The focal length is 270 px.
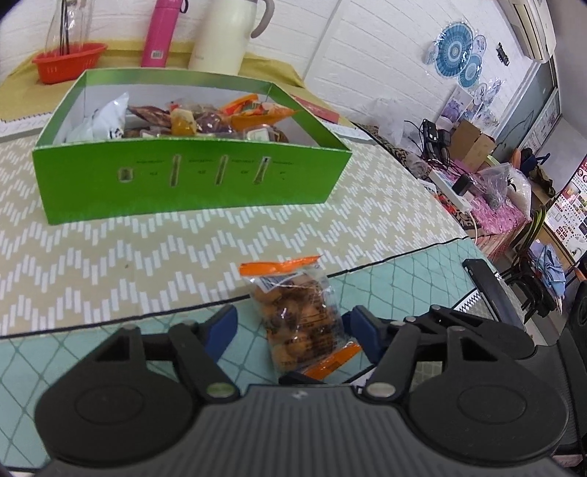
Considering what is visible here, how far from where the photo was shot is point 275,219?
0.25 metres

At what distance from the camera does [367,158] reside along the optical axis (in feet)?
1.54

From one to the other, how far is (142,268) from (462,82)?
1.58 meters

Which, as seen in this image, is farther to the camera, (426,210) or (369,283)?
(426,210)

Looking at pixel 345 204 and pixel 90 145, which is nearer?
pixel 90 145

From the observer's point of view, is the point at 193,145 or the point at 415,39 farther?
the point at 415,39

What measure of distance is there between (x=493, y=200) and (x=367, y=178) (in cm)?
104.4

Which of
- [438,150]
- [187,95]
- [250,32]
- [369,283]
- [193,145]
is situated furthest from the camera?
[438,150]

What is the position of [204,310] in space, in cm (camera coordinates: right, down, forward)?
(-6.3, 4.3, 16.3)

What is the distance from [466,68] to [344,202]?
1.36 meters

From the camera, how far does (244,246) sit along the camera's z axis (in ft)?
0.70

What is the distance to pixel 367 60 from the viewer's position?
2.608ft

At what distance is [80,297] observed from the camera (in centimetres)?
12.8

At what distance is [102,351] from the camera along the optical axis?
67 millimetres

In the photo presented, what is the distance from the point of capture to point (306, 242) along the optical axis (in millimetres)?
247

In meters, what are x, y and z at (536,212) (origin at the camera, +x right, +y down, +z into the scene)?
(1.365, -0.185, 1.151)

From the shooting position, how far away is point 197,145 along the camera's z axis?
0.564ft

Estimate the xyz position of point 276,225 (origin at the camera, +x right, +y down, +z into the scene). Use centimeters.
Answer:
(-2.3, -1.7, 24.6)

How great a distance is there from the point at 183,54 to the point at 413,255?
69.5 centimetres

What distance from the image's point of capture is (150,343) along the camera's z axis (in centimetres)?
8.2

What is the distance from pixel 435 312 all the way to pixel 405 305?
71 mm

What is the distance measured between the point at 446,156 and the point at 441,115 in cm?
30.7

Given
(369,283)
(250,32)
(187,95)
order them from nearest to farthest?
1. (369,283)
2. (187,95)
3. (250,32)
